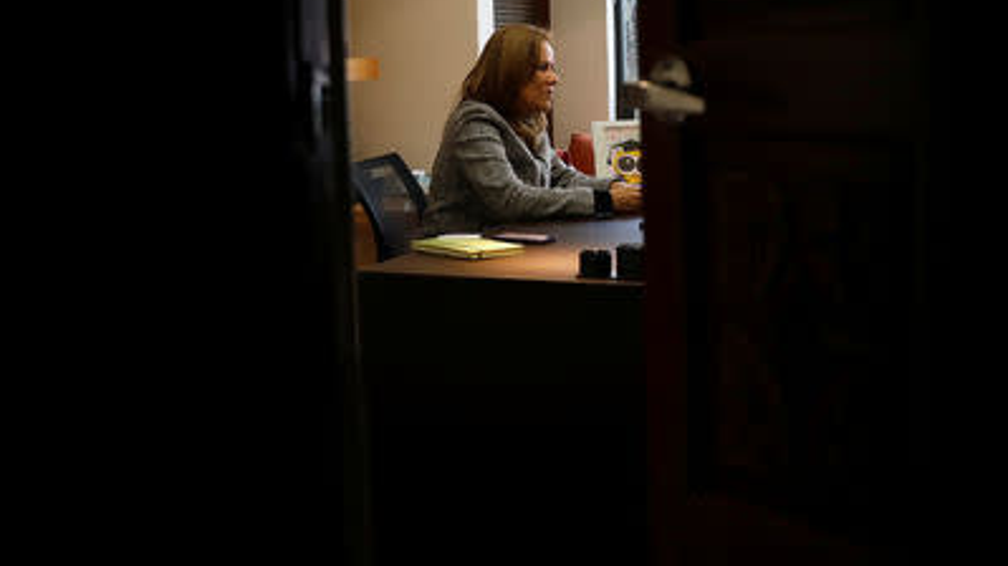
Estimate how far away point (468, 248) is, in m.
2.811
